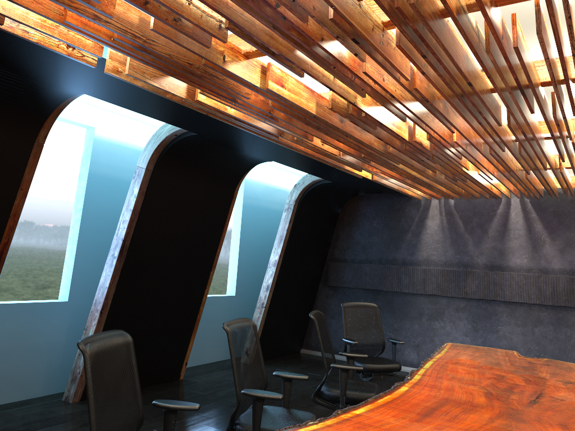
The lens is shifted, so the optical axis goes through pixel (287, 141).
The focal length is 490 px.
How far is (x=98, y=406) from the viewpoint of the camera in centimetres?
254

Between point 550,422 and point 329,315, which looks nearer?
point 550,422

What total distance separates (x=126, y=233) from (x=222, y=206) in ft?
5.07

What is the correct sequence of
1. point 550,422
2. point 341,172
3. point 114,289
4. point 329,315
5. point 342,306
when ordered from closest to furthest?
point 550,422 < point 114,289 < point 342,306 < point 341,172 < point 329,315

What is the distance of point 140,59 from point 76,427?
151 inches

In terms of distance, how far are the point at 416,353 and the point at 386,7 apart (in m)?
7.54

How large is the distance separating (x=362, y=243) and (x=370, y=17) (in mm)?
7170

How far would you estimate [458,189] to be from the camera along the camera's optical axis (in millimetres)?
7703

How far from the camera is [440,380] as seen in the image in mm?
4047

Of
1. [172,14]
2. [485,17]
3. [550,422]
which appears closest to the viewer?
[485,17]

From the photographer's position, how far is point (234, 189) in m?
7.07

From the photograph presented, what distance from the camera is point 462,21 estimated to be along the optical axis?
2.56m

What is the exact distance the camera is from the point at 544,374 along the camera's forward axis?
15.1ft

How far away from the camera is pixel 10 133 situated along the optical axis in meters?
4.44

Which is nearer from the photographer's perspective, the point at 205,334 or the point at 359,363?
the point at 359,363

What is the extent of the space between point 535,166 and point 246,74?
149 inches

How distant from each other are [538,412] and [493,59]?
237 centimetres

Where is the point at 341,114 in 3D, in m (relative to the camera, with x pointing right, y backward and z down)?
(0.45, -4.10, -0.22)

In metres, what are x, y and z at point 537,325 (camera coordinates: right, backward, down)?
(3.82, -7.53, 2.82)

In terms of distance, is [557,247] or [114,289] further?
[557,247]

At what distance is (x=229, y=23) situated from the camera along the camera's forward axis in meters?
2.68

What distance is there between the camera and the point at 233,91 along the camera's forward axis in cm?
369

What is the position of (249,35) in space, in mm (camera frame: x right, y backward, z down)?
(-218, -2835, -611)
